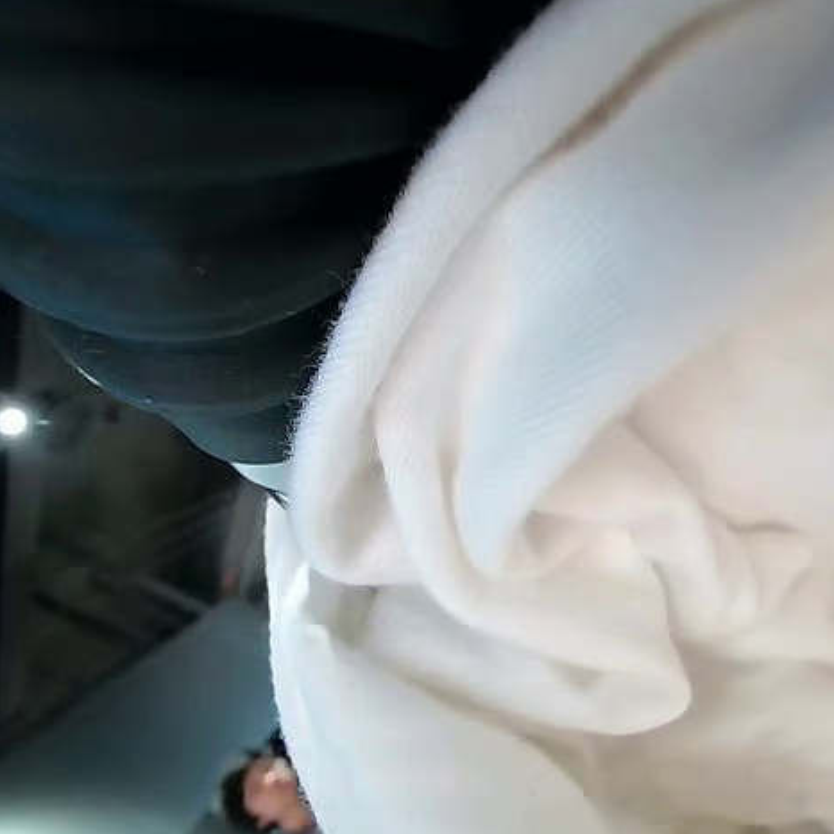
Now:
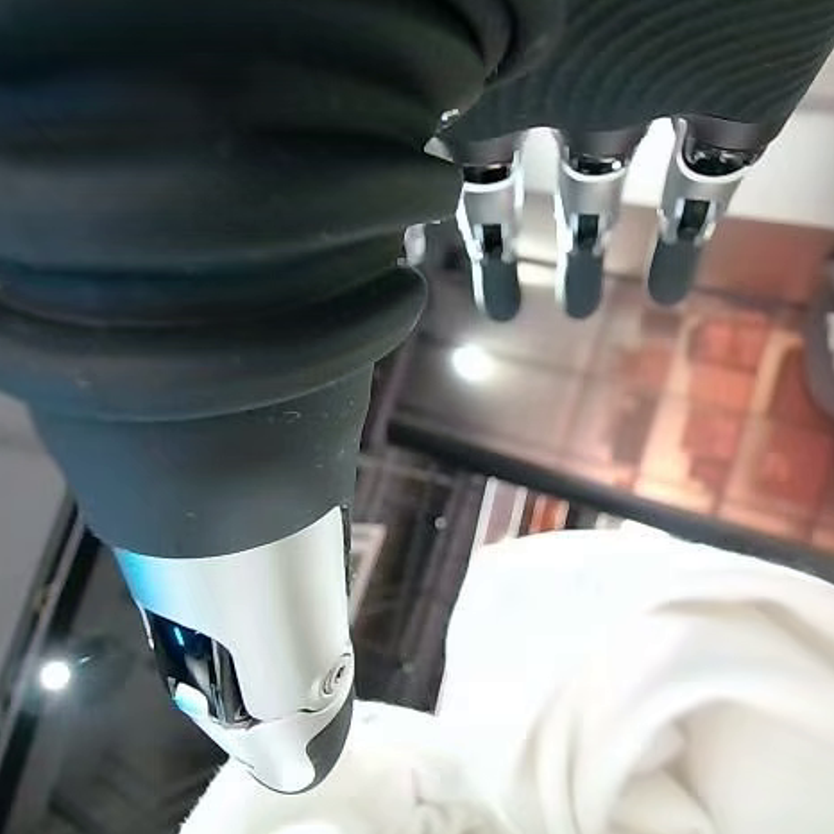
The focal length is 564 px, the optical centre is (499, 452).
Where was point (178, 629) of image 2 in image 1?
moved
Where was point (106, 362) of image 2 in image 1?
moved
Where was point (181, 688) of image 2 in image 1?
moved
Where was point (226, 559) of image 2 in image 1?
moved
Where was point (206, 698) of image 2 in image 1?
moved
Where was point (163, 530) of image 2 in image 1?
moved
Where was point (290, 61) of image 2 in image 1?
on the gripper
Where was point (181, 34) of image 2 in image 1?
on the gripper
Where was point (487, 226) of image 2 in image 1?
out of view
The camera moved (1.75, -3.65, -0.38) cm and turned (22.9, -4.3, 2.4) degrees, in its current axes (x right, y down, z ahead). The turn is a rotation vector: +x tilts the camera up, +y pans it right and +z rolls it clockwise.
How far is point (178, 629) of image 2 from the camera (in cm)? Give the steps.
Same point in image 1: it moved, so can't triangulate
Depth by eye ≈ 6.8 cm
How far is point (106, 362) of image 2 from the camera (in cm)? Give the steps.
Same point in image 1: it moved, so can't triangulate
Depth by eye ≈ 5.0 cm
